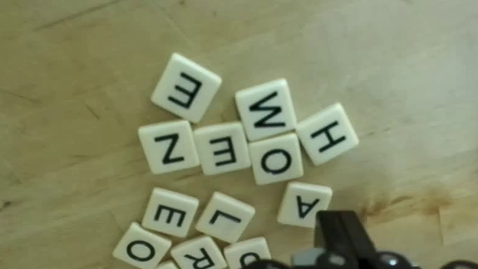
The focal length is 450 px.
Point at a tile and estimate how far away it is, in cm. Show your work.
Position in the image: (304, 205)
Edges: (281, 201), (326, 208)
Span in pixels = √((326 - 281)² + (208 - 201)²) = 46 px
Real span ≈ 1.9 cm
Depth = focal length · real span / span in pixels = 450 · 1.9 / 46 = 18.6 cm
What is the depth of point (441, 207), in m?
0.194
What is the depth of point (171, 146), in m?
0.164
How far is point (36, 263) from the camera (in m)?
0.192
